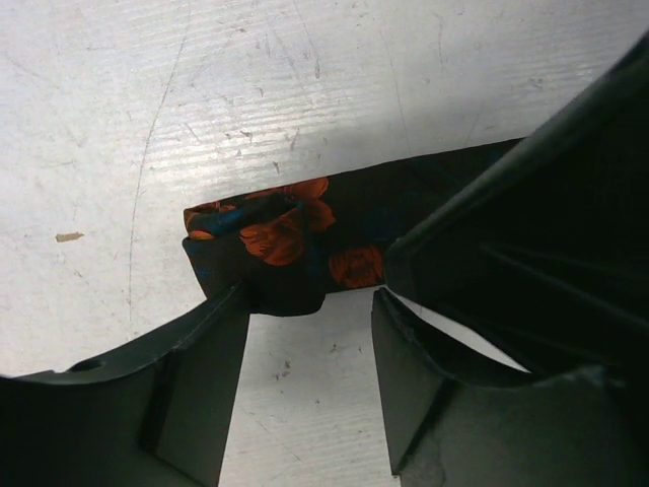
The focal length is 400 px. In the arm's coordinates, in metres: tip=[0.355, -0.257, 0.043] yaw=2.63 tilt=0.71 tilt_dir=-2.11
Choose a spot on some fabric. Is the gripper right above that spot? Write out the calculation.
Fabric: at (309, 238)
Going straight down, the gripper lands at: (309, 293)
Error right in the picture ≈ 0.000 m
Error up in the picture ≈ 0.021 m
Picture right, in the arm's axes = (cos(yaw), sin(yaw)) = (cos(2.63), sin(2.63)) = (-0.872, 0.490)
Picture up, in the arm's axes = (-sin(yaw), cos(yaw)) = (-0.490, -0.872)
Move = error right × picture right + error up × picture up = 0.000 × (-0.872, 0.490) + 0.021 × (-0.490, -0.872) = (-0.010, -0.018) m
Goal = tip + move = (0.355, -0.257) + (-0.010, -0.018) = (0.345, -0.275) m
Distance to move = √((-0.010)² + (-0.018)²) = 0.021 m
Lined up (within 0.02 m)? 0.021 ≥ 0.02, so no
